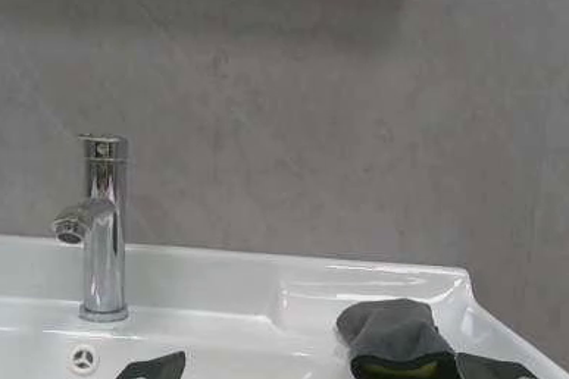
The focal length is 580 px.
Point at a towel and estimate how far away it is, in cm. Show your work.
Position in the image: (397, 343)
Edge pixels: (347, 348), (447, 342)
Span in the image = sqrt((447 - 347)^2 + (348 - 342)^2) = 100 px
True span: about 8.5 cm
Distance = focal length * true span / span in the image = 580 * 8.5 / 100 = 49.3 cm
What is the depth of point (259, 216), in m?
0.672
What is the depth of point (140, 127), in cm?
65.5
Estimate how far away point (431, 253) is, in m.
0.685
